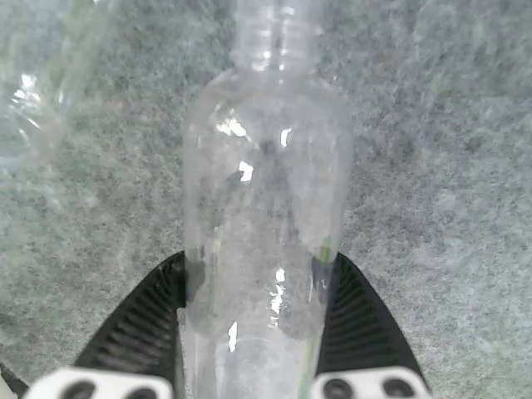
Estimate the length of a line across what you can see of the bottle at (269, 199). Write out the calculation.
Physical size ≈ 5.7 cm
Edge pixels: (184, 199), (345, 199)
Apparent size = 345 - 184 = 161 px
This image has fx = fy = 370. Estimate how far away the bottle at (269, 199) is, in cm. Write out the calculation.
Depth = focal length · physical size / apparent size = 370 · 5.7 / 161 = 13.1 cm
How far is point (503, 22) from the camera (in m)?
0.119
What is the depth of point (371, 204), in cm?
13.8
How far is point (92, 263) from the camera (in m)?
0.139
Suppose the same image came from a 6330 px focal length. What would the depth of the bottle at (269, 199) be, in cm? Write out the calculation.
Depth = focal length · physical size / apparent size = 6330 · 5.7 / 161 = 224.1 cm
